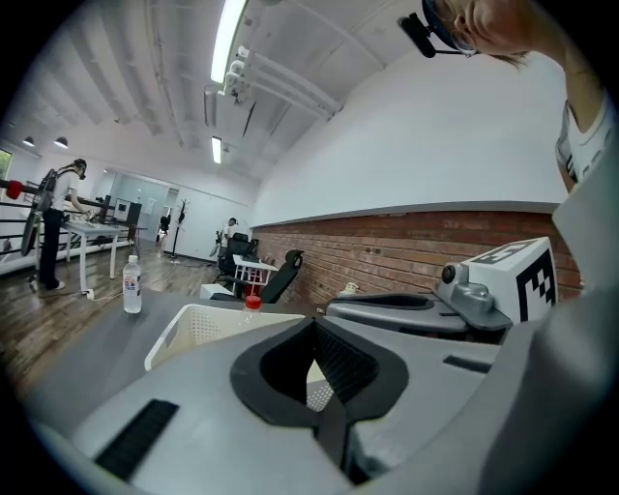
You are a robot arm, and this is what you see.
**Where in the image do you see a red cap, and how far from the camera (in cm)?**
(252,302), 27.9 centimetres

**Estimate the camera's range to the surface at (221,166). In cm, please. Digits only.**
410.3

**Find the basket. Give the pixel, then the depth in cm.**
(198,331), 31.9 centimetres

